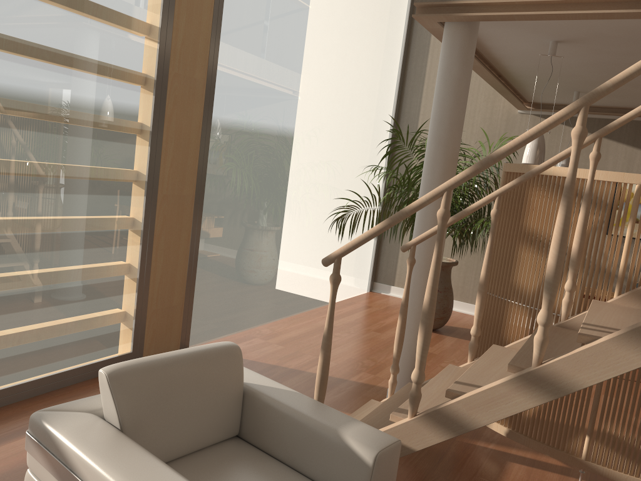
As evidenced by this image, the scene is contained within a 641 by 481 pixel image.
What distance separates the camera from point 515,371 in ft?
6.72

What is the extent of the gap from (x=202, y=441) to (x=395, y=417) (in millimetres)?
788

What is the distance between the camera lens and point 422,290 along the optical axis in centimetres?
339

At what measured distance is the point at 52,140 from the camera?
2.96m

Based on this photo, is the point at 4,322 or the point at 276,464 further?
the point at 4,322

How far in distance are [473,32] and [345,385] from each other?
95.5 inches

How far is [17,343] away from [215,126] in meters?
1.96

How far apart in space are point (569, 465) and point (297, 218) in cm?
308

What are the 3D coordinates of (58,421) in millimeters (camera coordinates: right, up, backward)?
(-826, -571, -1750)

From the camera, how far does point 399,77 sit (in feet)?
22.3

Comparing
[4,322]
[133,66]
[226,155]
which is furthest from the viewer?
[226,155]

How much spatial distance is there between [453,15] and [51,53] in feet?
7.09

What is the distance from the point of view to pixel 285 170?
196 inches

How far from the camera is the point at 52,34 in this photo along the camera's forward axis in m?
2.86

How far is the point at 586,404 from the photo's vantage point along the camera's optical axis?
2884mm

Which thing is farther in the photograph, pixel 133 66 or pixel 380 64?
pixel 380 64

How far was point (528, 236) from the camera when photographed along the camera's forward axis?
311 cm

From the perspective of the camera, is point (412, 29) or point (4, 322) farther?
point (412, 29)

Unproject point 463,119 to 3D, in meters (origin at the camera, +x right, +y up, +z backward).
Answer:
(0.85, 0.72, -3.31)

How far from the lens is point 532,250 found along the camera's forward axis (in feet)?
10.1

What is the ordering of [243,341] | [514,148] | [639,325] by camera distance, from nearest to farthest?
[639,325], [514,148], [243,341]

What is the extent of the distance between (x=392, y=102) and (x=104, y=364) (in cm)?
465

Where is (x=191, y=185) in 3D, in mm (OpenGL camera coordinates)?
(-916, 393, -3935)
